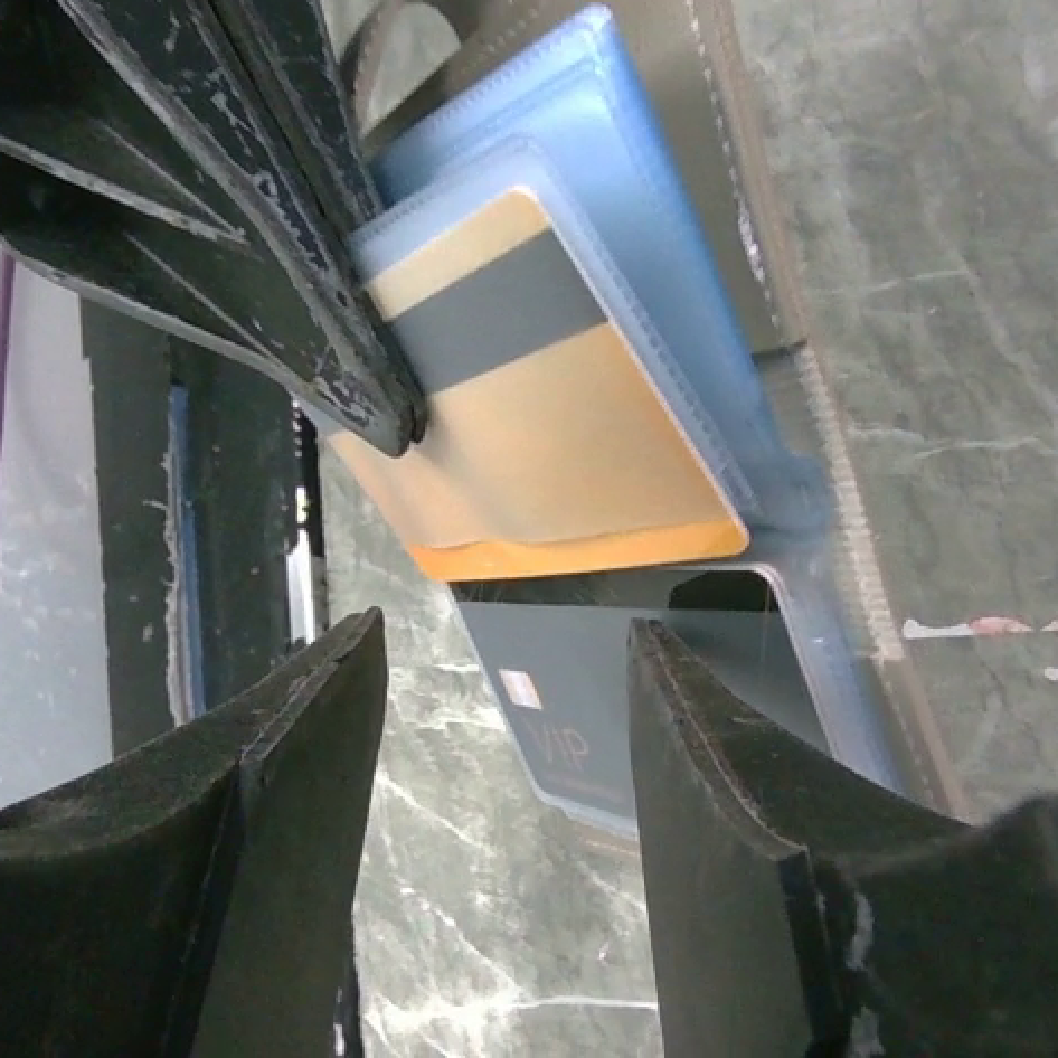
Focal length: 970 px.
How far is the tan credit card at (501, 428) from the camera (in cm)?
13.9
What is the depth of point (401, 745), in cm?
27.1
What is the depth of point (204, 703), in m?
0.329
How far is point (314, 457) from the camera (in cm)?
29.7
